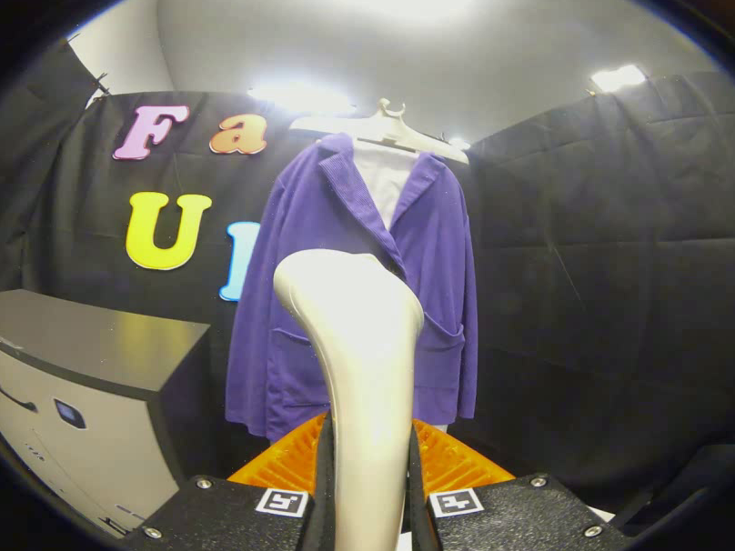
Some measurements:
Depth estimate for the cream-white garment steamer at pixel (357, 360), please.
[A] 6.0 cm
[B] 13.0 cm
[B] 13.0 cm
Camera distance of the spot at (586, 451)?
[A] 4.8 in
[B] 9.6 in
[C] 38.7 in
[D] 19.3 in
[D] 19.3 in
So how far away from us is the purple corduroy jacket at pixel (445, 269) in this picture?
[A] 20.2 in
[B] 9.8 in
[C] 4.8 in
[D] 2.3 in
[A] 20.2 in
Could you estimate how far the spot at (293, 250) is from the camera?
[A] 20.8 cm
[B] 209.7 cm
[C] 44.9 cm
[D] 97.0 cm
[C] 44.9 cm
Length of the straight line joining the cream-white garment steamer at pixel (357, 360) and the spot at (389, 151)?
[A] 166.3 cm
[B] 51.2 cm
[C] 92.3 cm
[B] 51.2 cm
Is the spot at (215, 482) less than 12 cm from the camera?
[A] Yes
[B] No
[A] Yes
